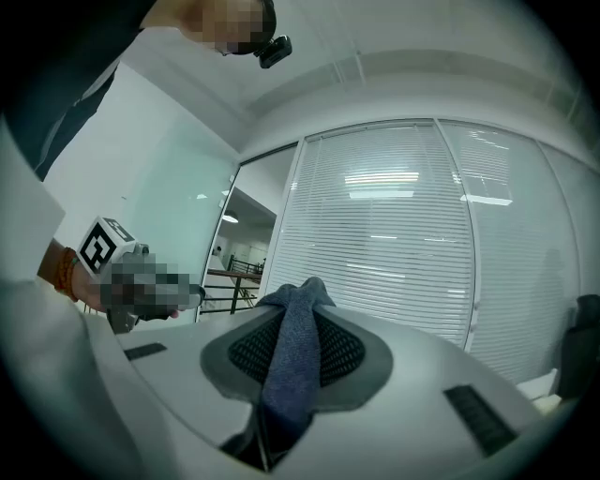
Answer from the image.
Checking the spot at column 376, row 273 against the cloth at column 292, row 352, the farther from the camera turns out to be the spot at column 376, row 273.
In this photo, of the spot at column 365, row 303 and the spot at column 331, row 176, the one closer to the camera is the spot at column 365, row 303.
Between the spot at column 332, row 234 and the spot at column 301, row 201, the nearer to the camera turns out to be the spot at column 332, row 234.
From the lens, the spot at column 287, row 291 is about 4 inches away.
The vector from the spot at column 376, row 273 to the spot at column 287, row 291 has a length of 23 inches.
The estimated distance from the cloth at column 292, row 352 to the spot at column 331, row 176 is 36 inches.
